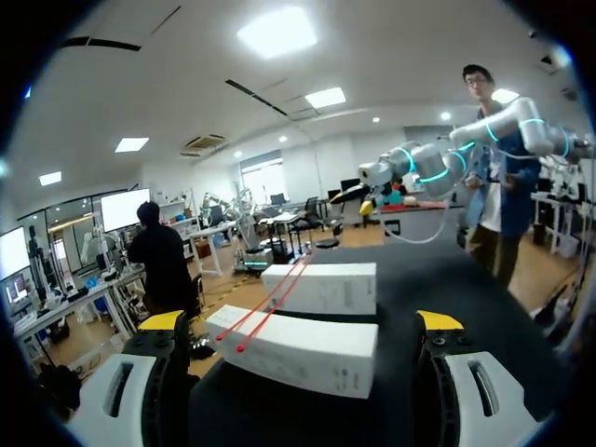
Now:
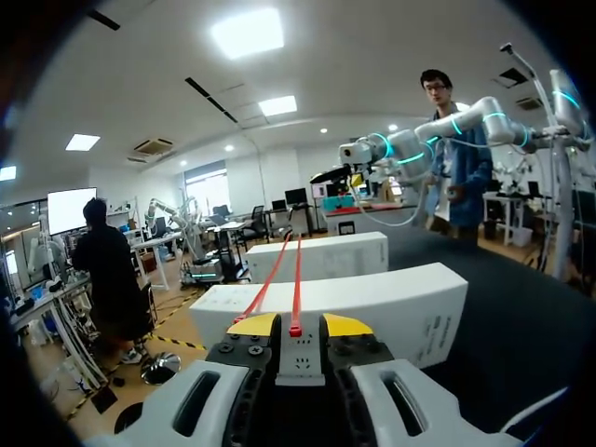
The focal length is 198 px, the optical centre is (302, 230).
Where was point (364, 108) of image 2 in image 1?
[413, 97]
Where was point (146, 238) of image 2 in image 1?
[202, 226]
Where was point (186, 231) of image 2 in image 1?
[240, 222]
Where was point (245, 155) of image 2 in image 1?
[299, 145]
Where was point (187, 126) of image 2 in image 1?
[237, 121]
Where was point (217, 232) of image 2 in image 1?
[270, 224]
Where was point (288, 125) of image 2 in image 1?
[339, 115]
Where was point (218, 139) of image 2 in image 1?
[270, 131]
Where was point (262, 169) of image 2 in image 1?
[317, 158]
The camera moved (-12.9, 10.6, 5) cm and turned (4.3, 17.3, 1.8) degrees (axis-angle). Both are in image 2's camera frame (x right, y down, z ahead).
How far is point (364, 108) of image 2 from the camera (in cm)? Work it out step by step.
Match in image 1: (413, 97)
Lens distortion: too large to triangulate
Depth ≈ 334.3 cm
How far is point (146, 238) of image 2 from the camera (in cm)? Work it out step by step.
Match in image 1: (202, 226)
Lens distortion: too large to triangulate
Depth ≈ 386.1 cm
